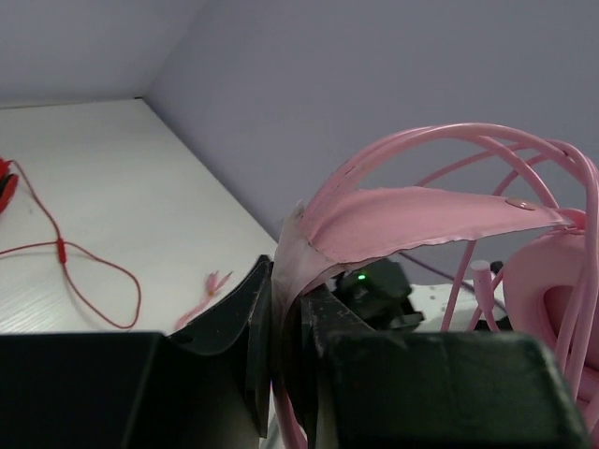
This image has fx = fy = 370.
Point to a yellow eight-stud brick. can't see any yellow eight-stud brick
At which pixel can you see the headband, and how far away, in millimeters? (x=421, y=220), 131 millimetres
